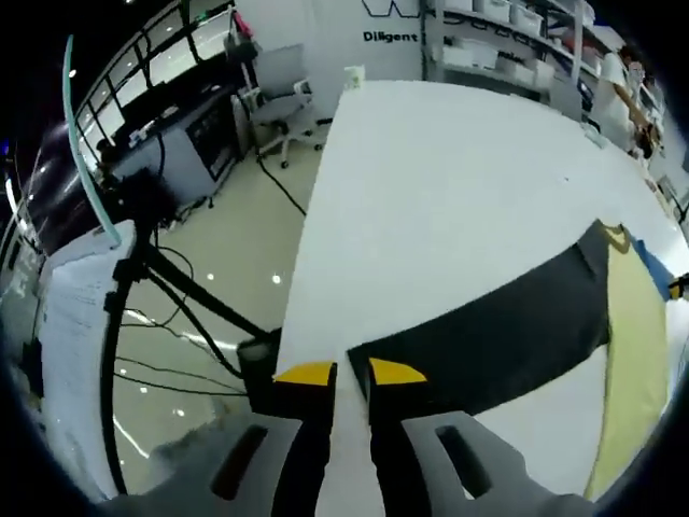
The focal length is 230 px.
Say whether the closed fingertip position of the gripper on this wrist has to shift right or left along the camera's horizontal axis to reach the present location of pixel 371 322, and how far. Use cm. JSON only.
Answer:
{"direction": "right", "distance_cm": 2.3}

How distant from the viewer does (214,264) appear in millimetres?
1261

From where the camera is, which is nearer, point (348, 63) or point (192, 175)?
point (192, 175)

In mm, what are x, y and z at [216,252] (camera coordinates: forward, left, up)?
(1312, 858, 35)

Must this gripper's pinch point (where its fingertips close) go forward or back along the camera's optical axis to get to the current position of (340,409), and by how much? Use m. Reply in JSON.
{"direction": "forward", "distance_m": 0.032}

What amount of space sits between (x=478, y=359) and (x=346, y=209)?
0.220 m

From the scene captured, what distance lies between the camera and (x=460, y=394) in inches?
5.79

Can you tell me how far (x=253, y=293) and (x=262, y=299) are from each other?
6.9cm

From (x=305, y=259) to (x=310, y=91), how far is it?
5.963 ft

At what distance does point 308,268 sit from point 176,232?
1900mm

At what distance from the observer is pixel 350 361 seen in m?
0.176

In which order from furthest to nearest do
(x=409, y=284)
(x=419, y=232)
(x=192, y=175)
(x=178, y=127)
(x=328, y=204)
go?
(x=192, y=175)
(x=178, y=127)
(x=328, y=204)
(x=419, y=232)
(x=409, y=284)

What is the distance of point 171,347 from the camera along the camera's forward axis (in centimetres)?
99.8

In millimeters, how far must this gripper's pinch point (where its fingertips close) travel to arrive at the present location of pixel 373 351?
65

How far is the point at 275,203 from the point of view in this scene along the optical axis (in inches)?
58.28

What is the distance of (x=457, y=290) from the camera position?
7.93 inches

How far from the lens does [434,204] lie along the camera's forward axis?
0.267 meters

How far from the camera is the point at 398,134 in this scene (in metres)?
0.377

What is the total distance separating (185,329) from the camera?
1.064m

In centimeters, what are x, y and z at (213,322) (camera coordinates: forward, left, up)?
(106.2, 74.2, -35.4)

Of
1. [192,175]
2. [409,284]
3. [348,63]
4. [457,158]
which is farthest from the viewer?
[348,63]

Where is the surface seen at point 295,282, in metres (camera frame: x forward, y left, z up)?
(0.227, 0.054, -0.025)

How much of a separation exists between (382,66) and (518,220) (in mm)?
2407

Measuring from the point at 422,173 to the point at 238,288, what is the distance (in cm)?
114.6

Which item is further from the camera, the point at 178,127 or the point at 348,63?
the point at 348,63

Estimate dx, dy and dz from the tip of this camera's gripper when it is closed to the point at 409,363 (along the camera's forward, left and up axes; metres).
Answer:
(0.046, -0.052, -0.037)

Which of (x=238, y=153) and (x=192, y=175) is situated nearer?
(x=192, y=175)
